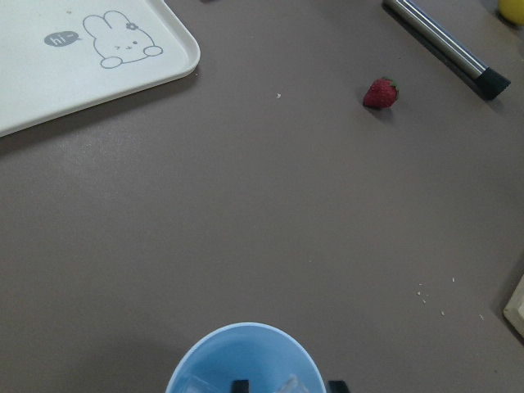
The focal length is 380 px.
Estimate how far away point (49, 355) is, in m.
0.218
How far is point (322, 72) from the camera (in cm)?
42.0
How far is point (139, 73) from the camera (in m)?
0.333
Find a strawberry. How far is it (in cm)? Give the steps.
Position in the image: (381, 96)
Edges: (369, 87), (393, 102)
Size in pixels = √((393 − 369)² + (102 − 87)²) = 28 px
Physical size ≈ 3.0 cm
Distance = focal length × physical size / size in pixels = 380 × 3.0 / 28 = 40.7 cm
